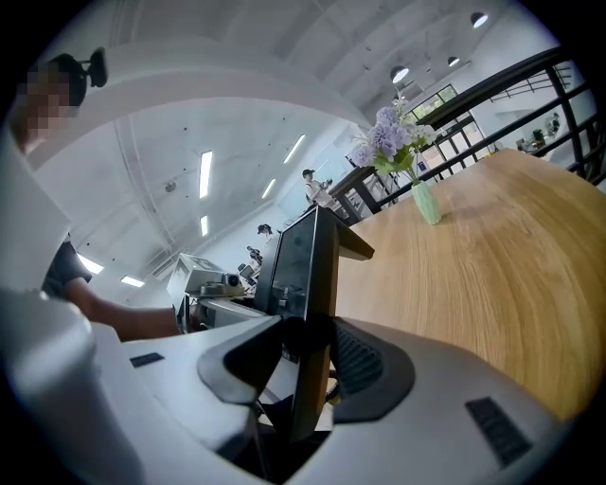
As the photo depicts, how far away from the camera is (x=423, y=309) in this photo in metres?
0.197

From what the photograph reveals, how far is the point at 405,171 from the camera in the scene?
286 mm

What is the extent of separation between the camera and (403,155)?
0.789ft

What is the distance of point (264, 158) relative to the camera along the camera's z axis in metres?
4.264

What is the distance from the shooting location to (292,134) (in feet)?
12.953

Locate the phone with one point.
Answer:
(308,275)

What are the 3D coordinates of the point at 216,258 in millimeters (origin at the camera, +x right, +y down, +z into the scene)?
(-3245, 429, 4706)

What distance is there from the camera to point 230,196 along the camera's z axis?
4.587m

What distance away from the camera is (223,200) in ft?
14.657

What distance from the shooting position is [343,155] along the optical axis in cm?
436.2

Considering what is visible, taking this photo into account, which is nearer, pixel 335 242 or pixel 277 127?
pixel 335 242

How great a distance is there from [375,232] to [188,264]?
621 mm

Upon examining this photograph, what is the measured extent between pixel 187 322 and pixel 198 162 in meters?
3.939

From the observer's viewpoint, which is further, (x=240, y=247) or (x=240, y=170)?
(x=240, y=247)

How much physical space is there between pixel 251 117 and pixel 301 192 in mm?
3126

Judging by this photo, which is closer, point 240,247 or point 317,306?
point 317,306

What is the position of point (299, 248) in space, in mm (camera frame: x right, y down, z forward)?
(-5, 2, 118)

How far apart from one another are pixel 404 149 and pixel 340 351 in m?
0.364
